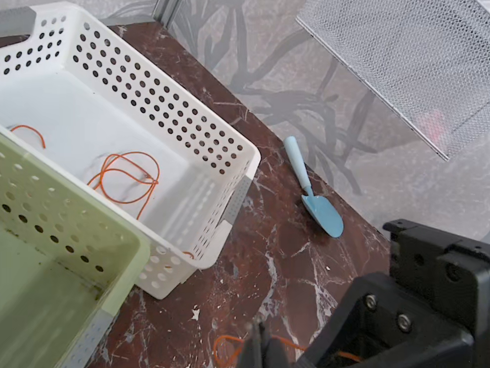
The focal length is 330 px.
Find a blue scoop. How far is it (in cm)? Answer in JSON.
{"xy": [319, 207], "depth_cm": 59.3}
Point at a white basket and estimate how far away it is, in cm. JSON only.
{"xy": [68, 83], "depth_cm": 43.5}
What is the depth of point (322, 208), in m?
0.594
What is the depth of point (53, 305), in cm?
27.5
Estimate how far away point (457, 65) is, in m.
0.568
